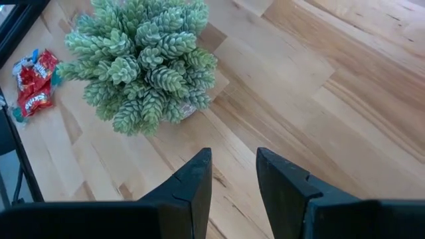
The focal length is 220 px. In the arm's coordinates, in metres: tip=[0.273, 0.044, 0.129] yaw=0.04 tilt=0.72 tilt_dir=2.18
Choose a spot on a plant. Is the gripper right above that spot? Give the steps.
Plant: at (143, 59)
Going straight down, the gripper lands at: (282, 164)
Offset right in the picture ≈ -0.084 m
Offset up in the picture ≈ 0.080 m
Picture right, in the arm's axes = (cos(yaw), sin(yaw)) = (cos(0.04), sin(0.04)) = (0.999, 0.040)
Picture up, in the arm's axes = (-sin(yaw), cos(yaw)) = (-0.040, 0.999)
Move = offset right × picture right + offset up × picture up = -0.084 × (0.999, 0.040) + 0.080 × (-0.040, 0.999) = (-0.087, 0.077) m
Goal = tip + move = (0.273, 0.044) + (-0.087, 0.077) = (0.186, 0.121) m
Distance to move = √((-0.087)² + 0.077²) = 0.116 m
Lined up (within 0.02 m)? 0.116 ≥ 0.02, so no
